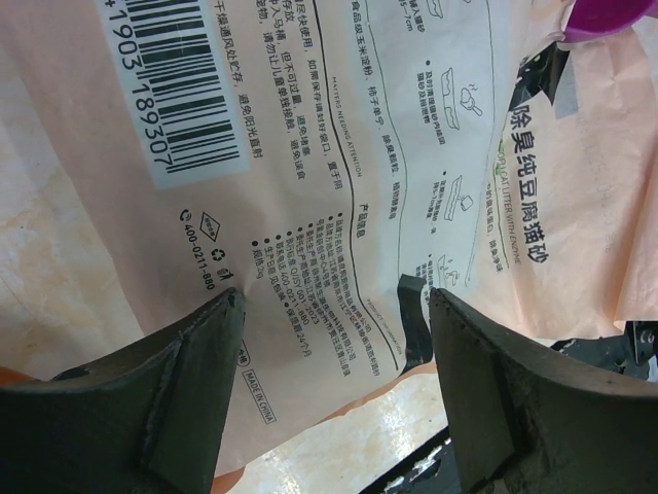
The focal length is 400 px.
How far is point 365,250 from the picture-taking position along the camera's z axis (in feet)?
0.544

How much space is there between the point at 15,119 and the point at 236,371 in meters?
0.131

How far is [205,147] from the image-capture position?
0.424ft

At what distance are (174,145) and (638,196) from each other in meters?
0.238

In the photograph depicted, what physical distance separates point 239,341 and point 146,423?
2.72 inches

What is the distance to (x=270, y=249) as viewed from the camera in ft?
0.470

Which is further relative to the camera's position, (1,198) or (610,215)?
(610,215)

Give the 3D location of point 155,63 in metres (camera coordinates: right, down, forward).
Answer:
(-0.054, -0.056, 0.121)

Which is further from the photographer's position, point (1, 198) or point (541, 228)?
point (541, 228)

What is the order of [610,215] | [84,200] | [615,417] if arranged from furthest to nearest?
[610,215]
[84,200]
[615,417]

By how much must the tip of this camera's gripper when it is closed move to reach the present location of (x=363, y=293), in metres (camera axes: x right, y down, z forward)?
(0.012, 0.001, 0.028)

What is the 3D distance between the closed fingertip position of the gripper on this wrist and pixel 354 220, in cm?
3.1

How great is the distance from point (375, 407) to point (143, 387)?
0.219m

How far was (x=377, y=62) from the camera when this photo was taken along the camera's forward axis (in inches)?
5.77

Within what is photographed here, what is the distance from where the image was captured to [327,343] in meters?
0.162

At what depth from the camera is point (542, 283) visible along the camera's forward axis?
22.6 centimetres

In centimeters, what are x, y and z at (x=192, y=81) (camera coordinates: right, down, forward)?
(-4.4, -5.2, 12.4)

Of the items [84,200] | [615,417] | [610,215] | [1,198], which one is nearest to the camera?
[615,417]

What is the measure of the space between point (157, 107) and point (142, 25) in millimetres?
23

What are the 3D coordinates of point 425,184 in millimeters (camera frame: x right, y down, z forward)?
(38, -26, 167)

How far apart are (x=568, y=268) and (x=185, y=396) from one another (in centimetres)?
21.0

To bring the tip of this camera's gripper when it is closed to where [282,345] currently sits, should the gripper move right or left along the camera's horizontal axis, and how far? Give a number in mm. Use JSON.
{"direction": "left", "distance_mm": 21}

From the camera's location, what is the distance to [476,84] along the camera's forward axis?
0.164m

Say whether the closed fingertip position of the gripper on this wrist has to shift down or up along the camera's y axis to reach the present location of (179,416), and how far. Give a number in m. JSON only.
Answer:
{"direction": "down", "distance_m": 0.019}

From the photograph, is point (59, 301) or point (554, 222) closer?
point (59, 301)

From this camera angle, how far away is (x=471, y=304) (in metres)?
0.227

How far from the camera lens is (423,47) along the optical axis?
0.501 feet
